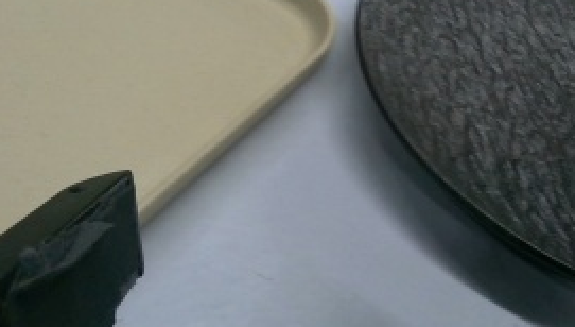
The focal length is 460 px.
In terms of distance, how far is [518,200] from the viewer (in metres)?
0.14

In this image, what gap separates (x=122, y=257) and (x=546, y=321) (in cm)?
12.6

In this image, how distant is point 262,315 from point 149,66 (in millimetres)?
106

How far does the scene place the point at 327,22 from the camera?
19.7cm

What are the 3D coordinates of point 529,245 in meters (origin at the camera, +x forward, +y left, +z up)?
(0.126, -0.069, -0.023)

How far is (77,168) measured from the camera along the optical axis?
155 mm

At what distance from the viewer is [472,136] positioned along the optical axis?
6.42 inches

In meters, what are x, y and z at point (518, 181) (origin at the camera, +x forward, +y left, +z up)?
(0.152, -0.079, -0.006)

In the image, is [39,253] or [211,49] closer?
[39,253]

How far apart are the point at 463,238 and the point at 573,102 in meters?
0.09

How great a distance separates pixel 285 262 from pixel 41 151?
0.09 metres

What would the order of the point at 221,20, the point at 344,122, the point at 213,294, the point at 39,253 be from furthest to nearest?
1. the point at 221,20
2. the point at 344,122
3. the point at 213,294
4. the point at 39,253

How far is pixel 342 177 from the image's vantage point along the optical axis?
163mm

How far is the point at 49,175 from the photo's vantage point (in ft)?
0.50

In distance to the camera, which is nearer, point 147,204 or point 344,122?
point 147,204

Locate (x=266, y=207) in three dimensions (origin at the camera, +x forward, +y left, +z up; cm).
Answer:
(15.4, 0.7, -1.4)

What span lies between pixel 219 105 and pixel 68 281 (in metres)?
0.11

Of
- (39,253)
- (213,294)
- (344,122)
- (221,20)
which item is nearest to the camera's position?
(39,253)

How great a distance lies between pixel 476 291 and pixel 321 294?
49mm

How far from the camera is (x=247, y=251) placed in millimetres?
144

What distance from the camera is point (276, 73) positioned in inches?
7.33

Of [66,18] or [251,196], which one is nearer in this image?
[251,196]

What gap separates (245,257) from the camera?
0.468 ft
